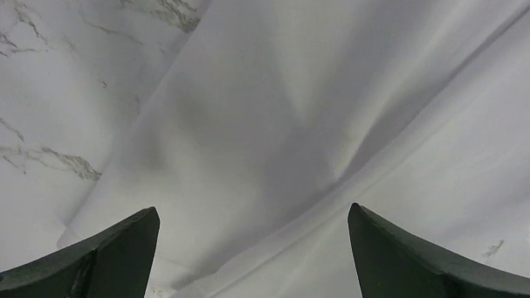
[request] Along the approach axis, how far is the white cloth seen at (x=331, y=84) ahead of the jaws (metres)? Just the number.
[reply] 0.049
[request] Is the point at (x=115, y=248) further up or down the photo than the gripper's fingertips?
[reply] down
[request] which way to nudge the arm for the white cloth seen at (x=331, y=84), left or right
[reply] right
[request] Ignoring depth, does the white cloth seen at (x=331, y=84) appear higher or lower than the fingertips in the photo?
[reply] higher
